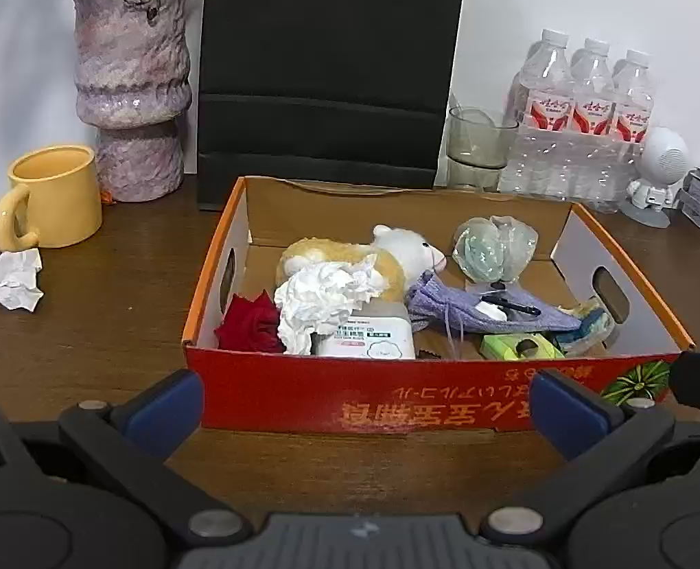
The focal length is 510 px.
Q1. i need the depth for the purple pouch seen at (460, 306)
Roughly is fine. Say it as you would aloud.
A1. Fourteen inches

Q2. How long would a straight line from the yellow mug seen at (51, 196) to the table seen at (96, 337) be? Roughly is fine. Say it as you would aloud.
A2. Six inches

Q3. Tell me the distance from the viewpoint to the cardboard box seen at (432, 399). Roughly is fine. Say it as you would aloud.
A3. Twelve inches

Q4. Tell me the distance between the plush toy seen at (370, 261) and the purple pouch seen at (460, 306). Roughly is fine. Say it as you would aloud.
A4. Three inches

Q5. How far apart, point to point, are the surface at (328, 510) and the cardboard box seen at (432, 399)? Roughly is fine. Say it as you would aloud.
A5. Three inches

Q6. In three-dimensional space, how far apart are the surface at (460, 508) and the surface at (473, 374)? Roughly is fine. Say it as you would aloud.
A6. Three inches

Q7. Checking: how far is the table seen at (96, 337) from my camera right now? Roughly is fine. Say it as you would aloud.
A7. Fourteen inches

